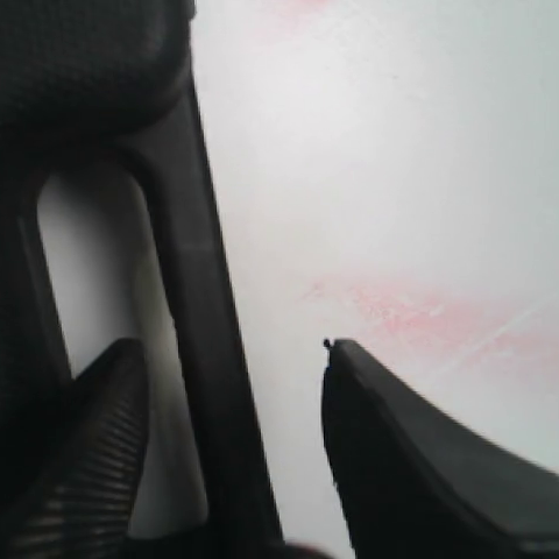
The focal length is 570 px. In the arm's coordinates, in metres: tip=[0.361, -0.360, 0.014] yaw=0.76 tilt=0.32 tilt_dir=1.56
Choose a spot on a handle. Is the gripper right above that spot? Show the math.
Handle: pixel (206, 297)
Where the gripper would land: (235, 406)
Gap right in the picture ≈ -0.006 m
Gap up in the picture ≈ 0.024 m
Picture right, in the arm's axes = (cos(yaw), sin(yaw)) = (cos(0.76), sin(0.76)) = (0.725, 0.689)
Picture up, in the arm's axes = (-sin(yaw), cos(yaw)) = (-0.689, 0.725)
Move = gap right × picture right + gap up × picture up = -0.006 × (0.725, 0.689) + 0.024 × (-0.689, 0.725) = (-0.021, 0.013) m
Goal = tip + move = (0.361, -0.360) + (-0.021, 0.013) = (0.340, -0.347) m
Length of the move = √((-0.021)² + 0.013²) = 0.025 m
Lined up (within 0.02 m)? 0.025 ≥ 0.02, so no
